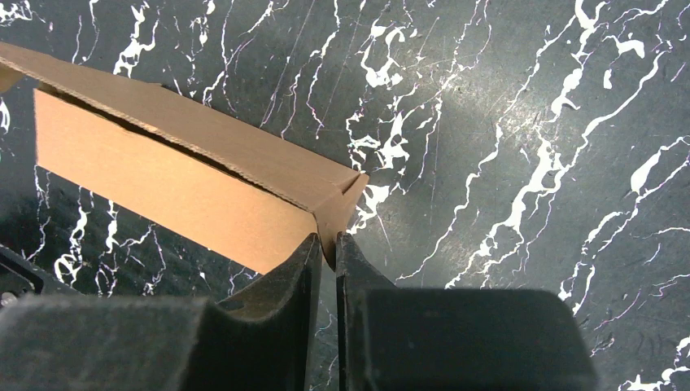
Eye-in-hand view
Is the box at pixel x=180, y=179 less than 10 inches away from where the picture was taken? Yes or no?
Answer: yes
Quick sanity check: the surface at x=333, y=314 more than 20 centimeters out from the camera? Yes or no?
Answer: yes
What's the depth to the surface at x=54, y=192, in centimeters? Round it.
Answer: 33 centimeters
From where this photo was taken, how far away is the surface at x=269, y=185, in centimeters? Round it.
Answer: 15 centimeters
